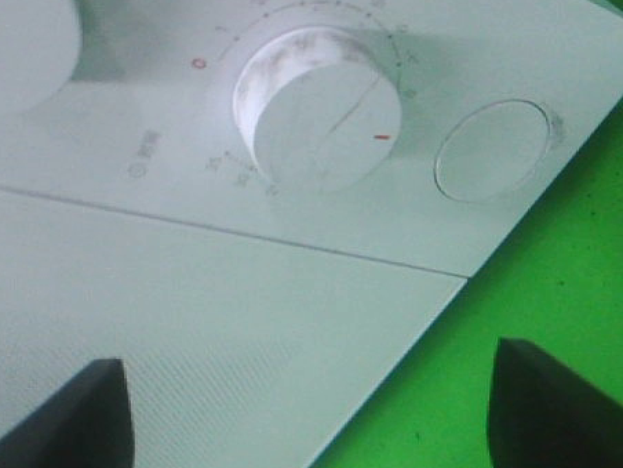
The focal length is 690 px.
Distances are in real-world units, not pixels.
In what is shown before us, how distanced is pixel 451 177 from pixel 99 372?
4.85 inches

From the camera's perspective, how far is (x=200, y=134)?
16.6cm

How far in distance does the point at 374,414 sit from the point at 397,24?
18.1 cm

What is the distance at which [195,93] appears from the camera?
6.21 inches

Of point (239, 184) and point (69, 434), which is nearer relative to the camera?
point (69, 434)

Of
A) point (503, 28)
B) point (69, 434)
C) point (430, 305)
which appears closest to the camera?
point (69, 434)

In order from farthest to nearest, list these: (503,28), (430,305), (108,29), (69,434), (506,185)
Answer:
(430,305), (506,185), (503,28), (108,29), (69,434)

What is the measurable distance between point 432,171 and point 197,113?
7.1 centimetres

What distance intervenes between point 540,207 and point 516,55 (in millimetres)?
75

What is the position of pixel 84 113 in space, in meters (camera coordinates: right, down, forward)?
(-0.051, -0.027, 0.154)

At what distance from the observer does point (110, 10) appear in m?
0.140

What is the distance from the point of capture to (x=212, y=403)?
0.244 m

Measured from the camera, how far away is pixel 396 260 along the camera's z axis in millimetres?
219

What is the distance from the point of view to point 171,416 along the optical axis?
0.241m

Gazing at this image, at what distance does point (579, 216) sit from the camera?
0.736ft

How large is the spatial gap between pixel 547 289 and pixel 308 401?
0.312ft

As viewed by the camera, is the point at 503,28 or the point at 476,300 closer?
the point at 503,28

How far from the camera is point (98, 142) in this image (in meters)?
0.160

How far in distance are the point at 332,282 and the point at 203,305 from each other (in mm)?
41

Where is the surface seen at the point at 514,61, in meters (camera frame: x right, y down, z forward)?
(0.052, -0.044, 0.178)

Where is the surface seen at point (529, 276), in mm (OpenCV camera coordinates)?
(74, 14, 236)

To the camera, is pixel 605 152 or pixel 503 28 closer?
pixel 503 28

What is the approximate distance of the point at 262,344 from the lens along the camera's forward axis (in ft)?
0.753
